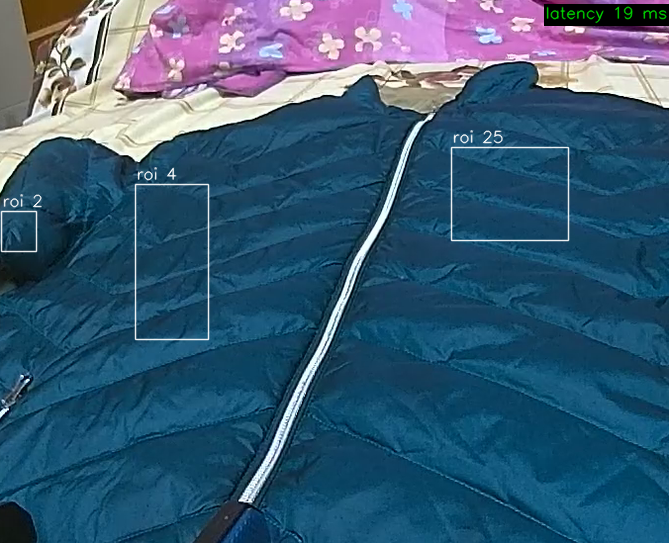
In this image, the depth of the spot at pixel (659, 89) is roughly 58.6 cm.
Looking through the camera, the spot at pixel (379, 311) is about 29.0 cm away.
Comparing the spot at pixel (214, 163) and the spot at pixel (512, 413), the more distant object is the spot at pixel (214, 163).
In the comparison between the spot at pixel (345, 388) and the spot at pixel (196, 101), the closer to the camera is the spot at pixel (345, 388).
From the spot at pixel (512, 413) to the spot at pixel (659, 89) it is 53.5 cm.
